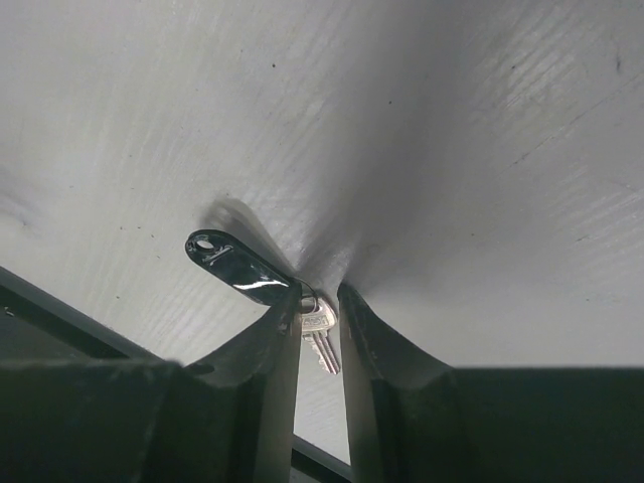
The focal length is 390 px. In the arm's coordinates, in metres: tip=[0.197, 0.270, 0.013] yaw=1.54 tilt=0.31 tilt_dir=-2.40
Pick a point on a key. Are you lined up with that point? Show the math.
Key: at (318, 321)
Going straight down, the gripper lands at: (321, 288)
Error right in the picture ≈ 0.000 m
Error up in the picture ≈ -0.017 m
Picture right, in the arm's axes = (cos(yaw), sin(yaw)) = (cos(1.54), sin(1.54)) = (0.031, 1.000)
Picture up, in the arm's axes = (-sin(yaw), cos(yaw)) = (-1.000, 0.031)
Move = error right · picture right + error up · picture up = 0.000 · (0.031, 1.000) + (-0.017) · (-1.000, 0.031) = (0.017, -0.001) m
Target = tip + move = (0.197, 0.270) + (0.017, -0.001) = (0.214, 0.269) m
Distance to move = √(0.017² + (-0.001)²) = 0.017 m
Lined up (within 0.02 m)? 0.017 < 0.02, so yes
